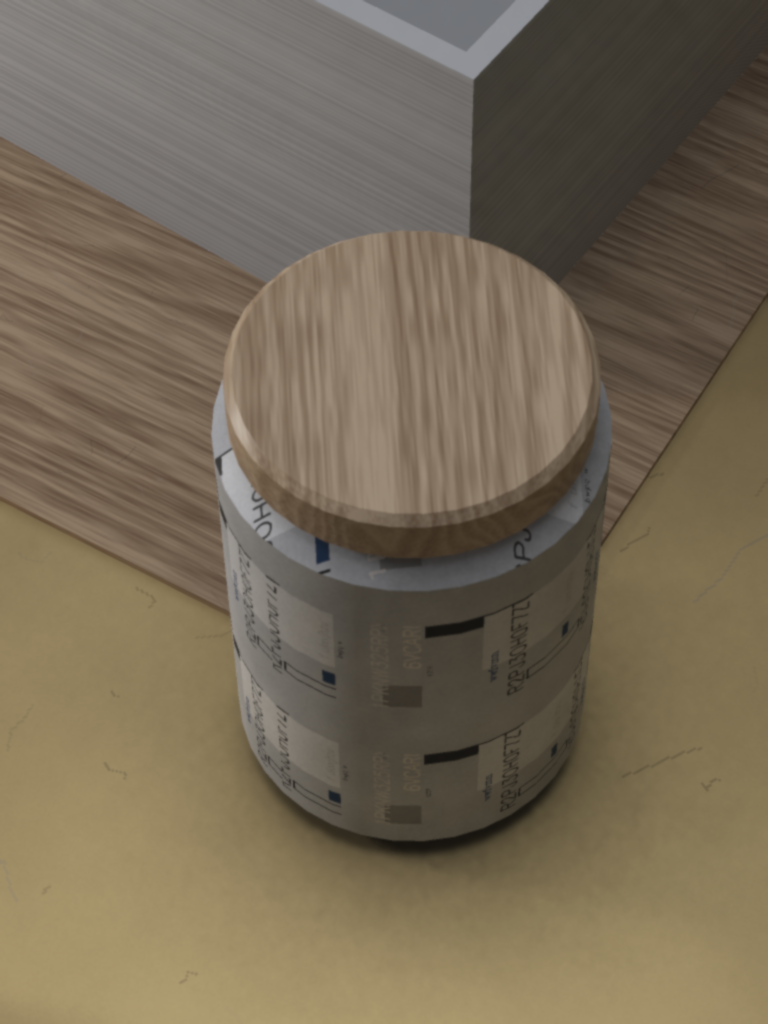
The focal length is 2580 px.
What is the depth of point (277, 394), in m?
0.538
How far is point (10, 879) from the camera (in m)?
0.627
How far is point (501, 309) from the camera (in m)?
0.551
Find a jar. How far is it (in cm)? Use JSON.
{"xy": [411, 529], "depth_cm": 52.2}
